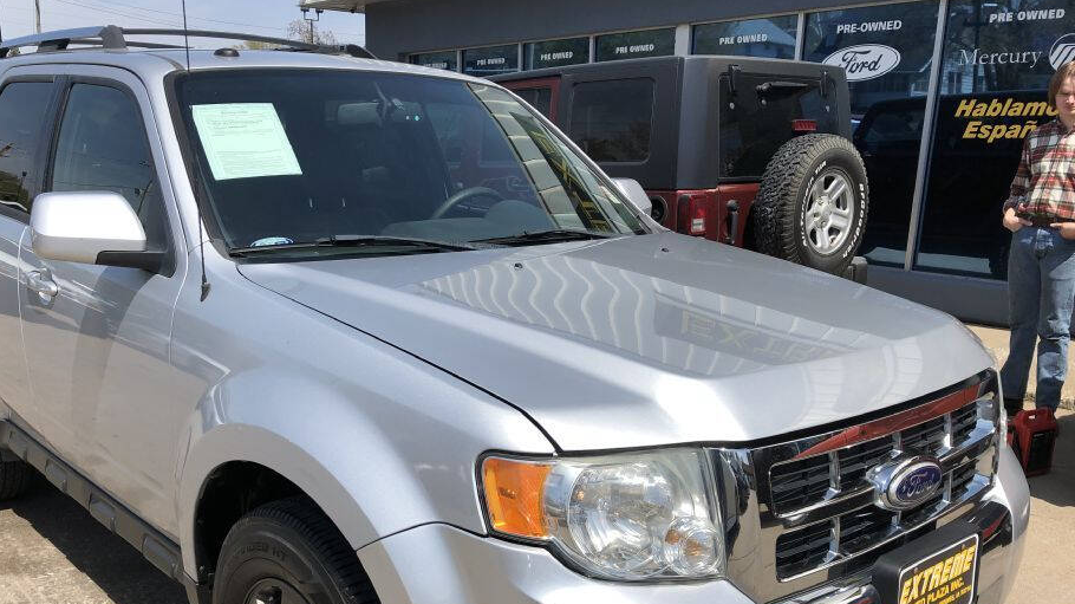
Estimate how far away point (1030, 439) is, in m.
5.211
